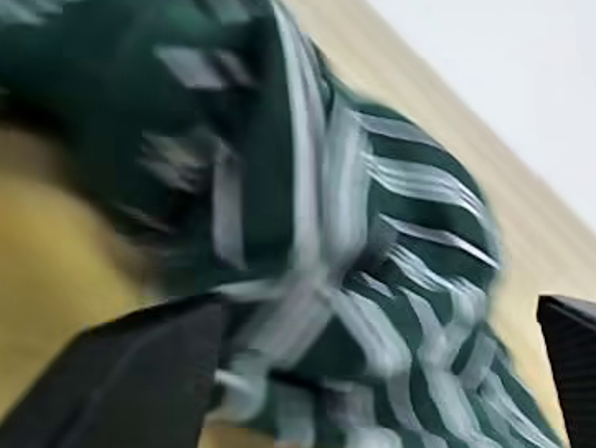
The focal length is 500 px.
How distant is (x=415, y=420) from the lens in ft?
0.490

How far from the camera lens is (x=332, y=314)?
0.119 metres

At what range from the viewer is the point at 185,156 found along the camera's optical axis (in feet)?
0.428

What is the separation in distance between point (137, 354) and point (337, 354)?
6.5 centimetres

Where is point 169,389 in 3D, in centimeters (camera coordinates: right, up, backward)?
(-1.9, -2.5, -7.4)

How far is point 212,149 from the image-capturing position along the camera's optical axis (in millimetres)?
128

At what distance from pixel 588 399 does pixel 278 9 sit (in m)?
0.104

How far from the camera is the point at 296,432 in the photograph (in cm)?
11.8

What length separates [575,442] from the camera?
0.079 meters

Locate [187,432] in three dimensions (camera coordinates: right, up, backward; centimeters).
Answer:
(-1.8, -3.4, -8.1)

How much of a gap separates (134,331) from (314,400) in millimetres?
67

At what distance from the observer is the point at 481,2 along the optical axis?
2.048 ft

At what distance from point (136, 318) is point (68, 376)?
15 millimetres

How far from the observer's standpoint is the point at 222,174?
125mm

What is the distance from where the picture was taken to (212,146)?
12.8cm

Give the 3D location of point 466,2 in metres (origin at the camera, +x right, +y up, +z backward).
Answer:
(0.208, 0.271, -0.634)
